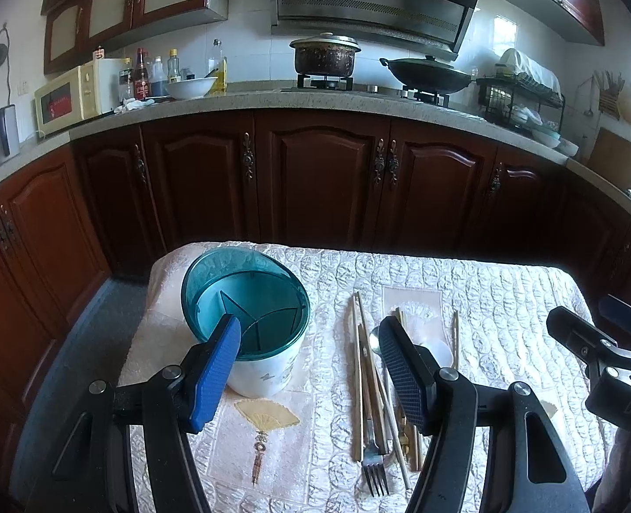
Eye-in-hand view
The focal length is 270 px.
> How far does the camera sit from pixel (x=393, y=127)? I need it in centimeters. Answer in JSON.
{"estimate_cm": 71.1}
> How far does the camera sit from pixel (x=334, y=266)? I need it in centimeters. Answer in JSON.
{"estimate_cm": 41.7}
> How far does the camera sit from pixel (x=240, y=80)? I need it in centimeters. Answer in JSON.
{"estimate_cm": 107.2}
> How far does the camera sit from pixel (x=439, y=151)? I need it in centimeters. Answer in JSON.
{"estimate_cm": 74.6}
